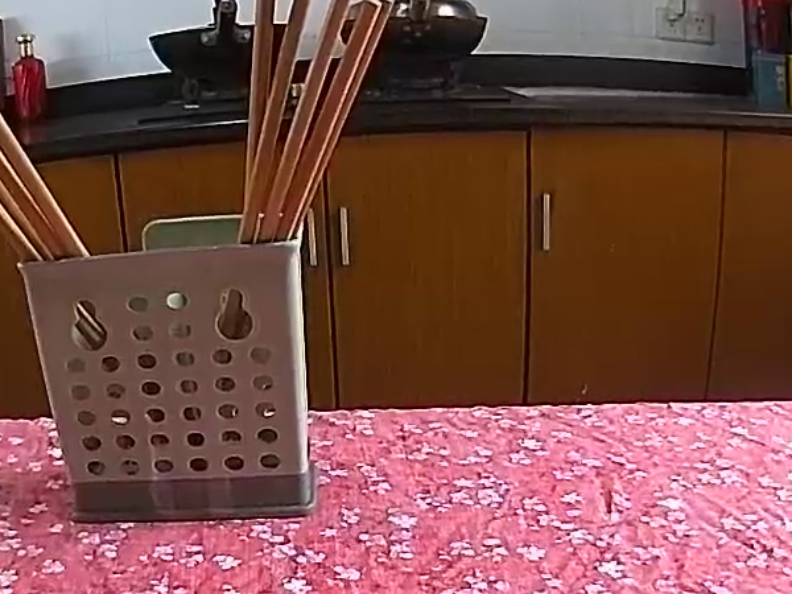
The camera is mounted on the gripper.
Question: What is the distance between the pale wooden chopstick seen at (16, 161) and the perforated grey holder seen at (177, 423), measured point to point? Tell me briefly.
Answer: Straight line: 5.8 inches.

Question: To pick up the perforated grey holder, how wide is it across? Tell me briefly.
Answer: Best guess: 5.0 inches.

Question: the depth at the pale wooden chopstick seen at (16, 161)? Tell me briefly.
Answer: It's roughly 12.5 inches from the lens.

Question: I'd like the distance from the camera to the perforated grey holder. Tell me briefly.
Answer: Close to 15.5 inches.

